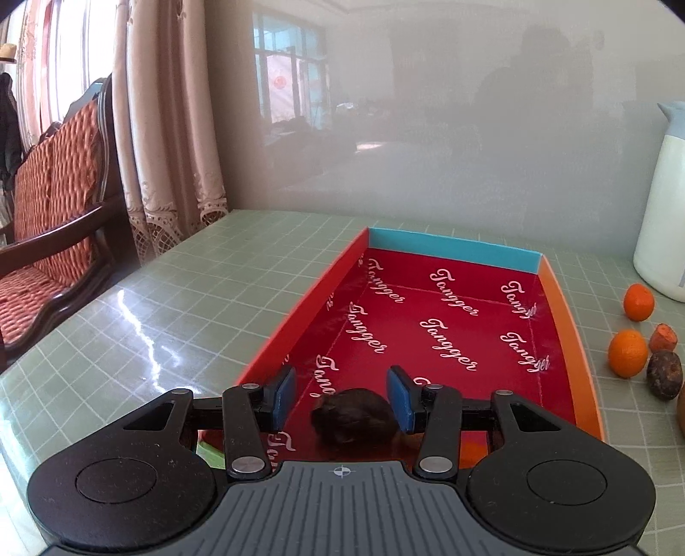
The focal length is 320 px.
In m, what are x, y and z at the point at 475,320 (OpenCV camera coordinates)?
(0.114, 0.021, 0.258)

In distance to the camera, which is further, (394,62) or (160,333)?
(394,62)

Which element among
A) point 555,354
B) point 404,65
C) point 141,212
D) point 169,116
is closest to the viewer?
point 555,354

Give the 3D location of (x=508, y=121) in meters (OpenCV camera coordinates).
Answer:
(0.239, -0.250, 0.364)

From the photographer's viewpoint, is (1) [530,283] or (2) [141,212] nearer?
(1) [530,283]

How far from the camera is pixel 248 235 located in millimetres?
445

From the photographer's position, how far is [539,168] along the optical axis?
1.236 ft

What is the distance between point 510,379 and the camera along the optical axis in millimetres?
200

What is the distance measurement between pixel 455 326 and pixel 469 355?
0.034 metres

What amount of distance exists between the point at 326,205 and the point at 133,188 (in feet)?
1.247

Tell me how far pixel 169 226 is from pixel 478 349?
1.829ft

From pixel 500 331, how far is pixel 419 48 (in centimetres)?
41.1

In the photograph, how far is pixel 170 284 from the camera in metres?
0.336

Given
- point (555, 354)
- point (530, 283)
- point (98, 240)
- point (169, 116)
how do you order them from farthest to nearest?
1. point (98, 240)
2. point (169, 116)
3. point (530, 283)
4. point (555, 354)

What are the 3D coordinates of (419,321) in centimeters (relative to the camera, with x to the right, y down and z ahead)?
(6.5, 2.2, 26.1)

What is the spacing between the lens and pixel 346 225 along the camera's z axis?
0.462 meters

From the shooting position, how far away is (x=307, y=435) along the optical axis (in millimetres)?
174

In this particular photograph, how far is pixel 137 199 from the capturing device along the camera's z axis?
506 mm

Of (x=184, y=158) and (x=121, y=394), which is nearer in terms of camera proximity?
(x=121, y=394)

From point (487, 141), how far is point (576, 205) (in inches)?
6.62

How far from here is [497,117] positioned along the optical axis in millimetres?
368

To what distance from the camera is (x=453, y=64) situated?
35.2 centimetres

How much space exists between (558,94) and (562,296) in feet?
1.144
